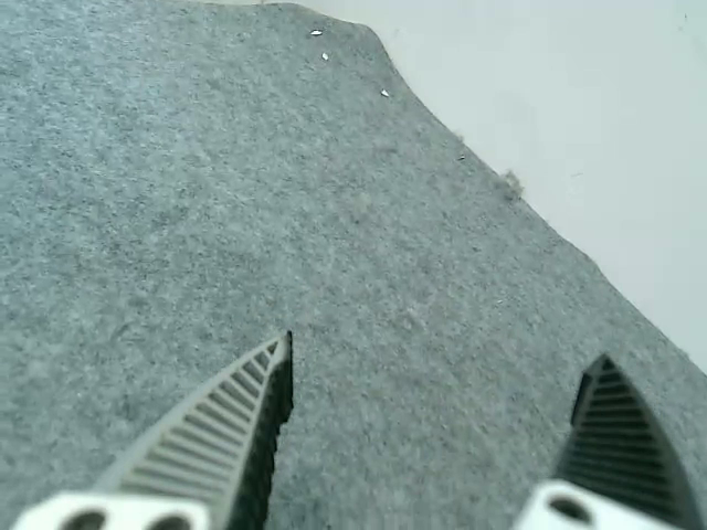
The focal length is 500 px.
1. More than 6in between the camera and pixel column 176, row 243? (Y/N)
Y
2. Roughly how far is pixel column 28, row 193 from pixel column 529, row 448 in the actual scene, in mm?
~260mm
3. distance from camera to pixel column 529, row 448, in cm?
~24.8cm
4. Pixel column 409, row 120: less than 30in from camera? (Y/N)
Y
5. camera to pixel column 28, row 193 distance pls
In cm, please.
~21.6cm
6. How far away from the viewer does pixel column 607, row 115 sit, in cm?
~42.1cm
